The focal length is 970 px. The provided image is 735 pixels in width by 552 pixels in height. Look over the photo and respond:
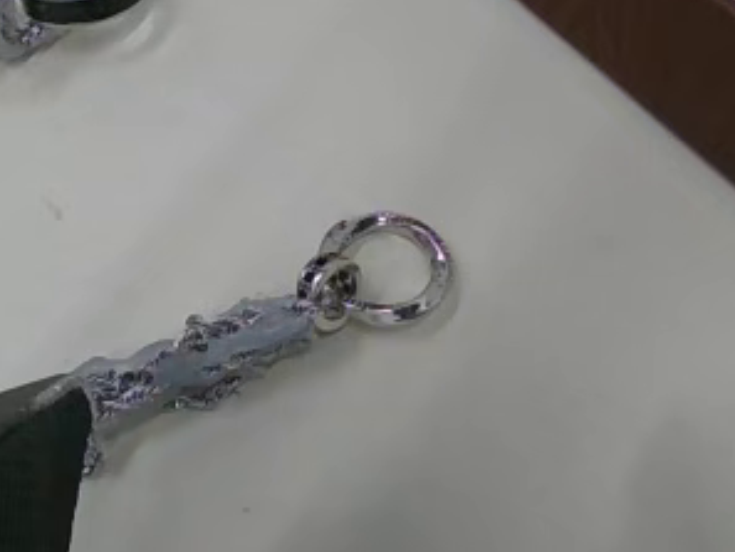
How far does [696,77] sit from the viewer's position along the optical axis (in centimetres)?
14.6

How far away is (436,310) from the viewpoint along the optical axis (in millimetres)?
143

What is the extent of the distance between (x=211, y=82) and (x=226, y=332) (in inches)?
1.93

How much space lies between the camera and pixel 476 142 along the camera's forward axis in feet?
0.515

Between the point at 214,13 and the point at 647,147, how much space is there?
77 mm

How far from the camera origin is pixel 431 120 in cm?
15.9

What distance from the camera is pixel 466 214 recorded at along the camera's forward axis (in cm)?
15.1

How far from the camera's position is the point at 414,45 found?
166mm

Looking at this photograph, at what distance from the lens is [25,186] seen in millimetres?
154

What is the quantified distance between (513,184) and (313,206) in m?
0.032

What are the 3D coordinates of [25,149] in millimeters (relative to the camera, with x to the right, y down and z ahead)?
(-56, -20, 157)

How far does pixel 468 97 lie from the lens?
161 millimetres

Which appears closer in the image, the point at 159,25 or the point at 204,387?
the point at 204,387

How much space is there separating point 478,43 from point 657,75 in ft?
0.101

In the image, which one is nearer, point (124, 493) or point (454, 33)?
point (124, 493)

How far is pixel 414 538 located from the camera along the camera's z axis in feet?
0.419

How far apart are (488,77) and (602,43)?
1.9 centimetres

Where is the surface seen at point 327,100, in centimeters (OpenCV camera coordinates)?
(-0.7, -2.9, 16.1)

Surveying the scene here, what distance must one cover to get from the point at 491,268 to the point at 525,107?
0.101 ft

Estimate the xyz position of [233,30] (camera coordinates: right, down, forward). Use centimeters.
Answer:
(-2.3, -4.2, 16.8)
